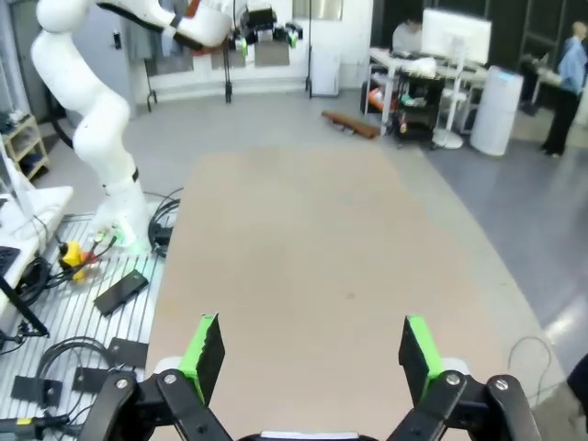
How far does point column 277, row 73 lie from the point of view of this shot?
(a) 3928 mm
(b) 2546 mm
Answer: a
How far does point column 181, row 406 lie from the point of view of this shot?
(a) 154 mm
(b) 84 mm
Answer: b
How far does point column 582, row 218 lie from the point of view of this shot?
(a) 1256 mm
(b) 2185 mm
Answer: b
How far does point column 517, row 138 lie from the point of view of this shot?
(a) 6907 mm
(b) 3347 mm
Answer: b
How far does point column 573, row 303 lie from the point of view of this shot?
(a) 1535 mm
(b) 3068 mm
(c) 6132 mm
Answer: a
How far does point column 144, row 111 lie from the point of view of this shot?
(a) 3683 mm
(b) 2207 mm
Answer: a
